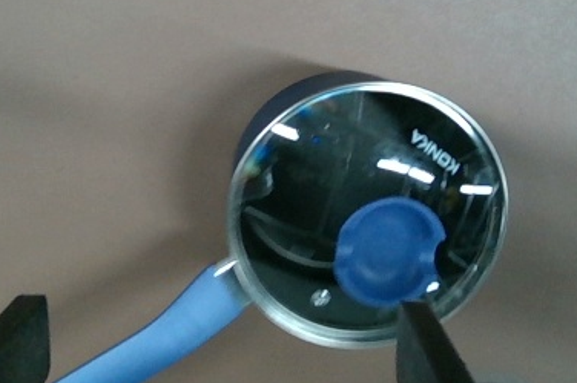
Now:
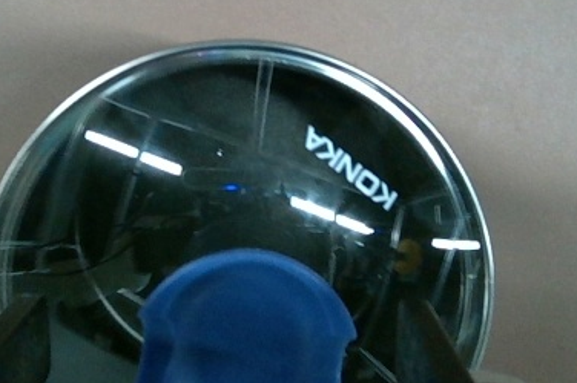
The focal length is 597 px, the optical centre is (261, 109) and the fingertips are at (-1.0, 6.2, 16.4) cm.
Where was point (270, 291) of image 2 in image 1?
[403, 217]
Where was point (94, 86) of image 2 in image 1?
[292, 108]
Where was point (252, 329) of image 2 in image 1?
[392, 236]
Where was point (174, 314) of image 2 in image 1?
[355, 231]
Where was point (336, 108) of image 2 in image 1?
[427, 119]
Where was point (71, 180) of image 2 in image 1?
[275, 162]
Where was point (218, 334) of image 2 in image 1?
[376, 239]
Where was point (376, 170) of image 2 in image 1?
[449, 152]
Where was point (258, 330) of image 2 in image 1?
[395, 236]
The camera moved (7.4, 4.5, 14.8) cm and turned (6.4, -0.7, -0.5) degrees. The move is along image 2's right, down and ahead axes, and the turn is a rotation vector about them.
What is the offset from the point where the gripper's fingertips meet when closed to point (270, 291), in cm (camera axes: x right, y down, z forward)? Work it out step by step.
In image 1: (403, 217)
Lens distortion: small
With the camera's turn undone = (403, 217) rotated by (-6.4, 0.7, 0.5) degrees = (413, 289)
Shift in x = 413 - 270 = 143 px
Pixels from centre = 413 - 261 = 152 px
Depth = (focal length * move right - pixels from centre * move ahead) / shift = (597 * 7.4 - 152 * 14.8) / 143 = (4417.8 - 2249.6) / 143 = 2168.2 / 143 = 15.2 cm
Right of the camera = (x - centre x) * depth / focal length = (270 - 261) * 15.2 / 597 = 0.2 cm
Down from the camera = (y - centre y) * depth / focal length = (291 - 109) * 15.2 / 597 = 4.6 cm
Offset = (right, down, depth) - fingertips = (0.2, 4.6, 15.2) - (-1.0, 6.2, 16.4) = (1.2, -1.6, -1.2) cm
Between the fingers? maybe
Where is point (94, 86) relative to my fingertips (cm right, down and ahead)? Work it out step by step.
In image 1: (292, 108)
Lens distortion: small
With the camera's turn undone = (292, 108) rotated by (-6.4, 0.7, 0.5) degrees = (299, 175)
Shift in x = 299 - 94 = 205 px
Pixels from centre = 299 - 261 = 38 px
Depth = (focal length * move right - pixels from centre * move ahead) / shift = (597 * 7.4 - 38 * 14.8) / 205 = (4417.8 - 562.4) / 205 = 3855.4 / 205 = 18.8 cm
Right of the camera = (x - centre x) * depth / focal length = (94 - 261) * 18.8 / 597 = -5.3 cm
Down from the camera = (y - centre y) * depth / focal length = (86 - 109) * 18.8 / 597 = -0.7 cm
Offset = (right, down, depth) - fingertips = (-5.3, -0.7, 18.8) - (-1.0, 6.2, 16.4) = (-4.3, -6.9, 2.4) cm
Between the fingers? no
